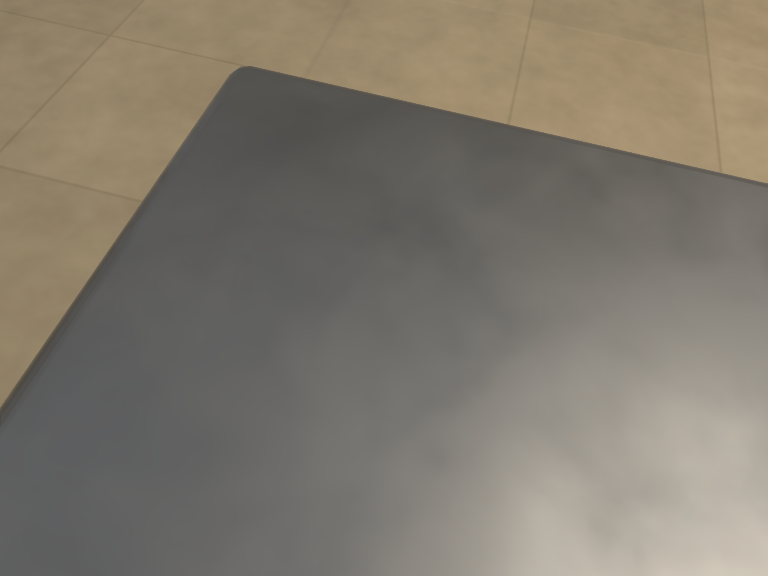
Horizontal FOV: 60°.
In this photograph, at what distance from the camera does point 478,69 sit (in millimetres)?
1705

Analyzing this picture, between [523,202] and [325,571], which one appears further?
[523,202]

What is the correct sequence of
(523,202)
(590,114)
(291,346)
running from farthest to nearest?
(590,114) → (523,202) → (291,346)

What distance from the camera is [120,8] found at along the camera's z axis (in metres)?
1.731

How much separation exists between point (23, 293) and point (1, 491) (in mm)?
1082

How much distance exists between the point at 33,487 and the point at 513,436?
15.8cm

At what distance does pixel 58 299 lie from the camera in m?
1.162

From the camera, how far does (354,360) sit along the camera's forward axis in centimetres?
25.0

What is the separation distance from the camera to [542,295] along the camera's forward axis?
0.909 feet

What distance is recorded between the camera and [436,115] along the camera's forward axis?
1.132 feet

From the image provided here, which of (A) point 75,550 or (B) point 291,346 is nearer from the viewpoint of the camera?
(A) point 75,550

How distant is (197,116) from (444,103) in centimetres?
57.5

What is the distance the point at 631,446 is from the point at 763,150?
163.8 centimetres

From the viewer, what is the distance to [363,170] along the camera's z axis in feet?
1.031

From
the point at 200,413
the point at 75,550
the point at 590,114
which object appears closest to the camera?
the point at 75,550

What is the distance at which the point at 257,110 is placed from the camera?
1.098ft

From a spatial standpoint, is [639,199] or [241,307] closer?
[241,307]

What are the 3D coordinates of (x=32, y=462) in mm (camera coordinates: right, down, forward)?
(-113, 56, 215)

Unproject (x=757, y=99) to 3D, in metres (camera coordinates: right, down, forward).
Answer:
(0.968, -0.488, 1.734)

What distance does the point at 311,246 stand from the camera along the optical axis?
28.2cm

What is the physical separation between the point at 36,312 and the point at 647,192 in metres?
1.094

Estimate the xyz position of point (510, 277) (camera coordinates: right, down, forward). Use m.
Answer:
(0.053, -0.004, 0.282)

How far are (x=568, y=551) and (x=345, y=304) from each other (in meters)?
0.119
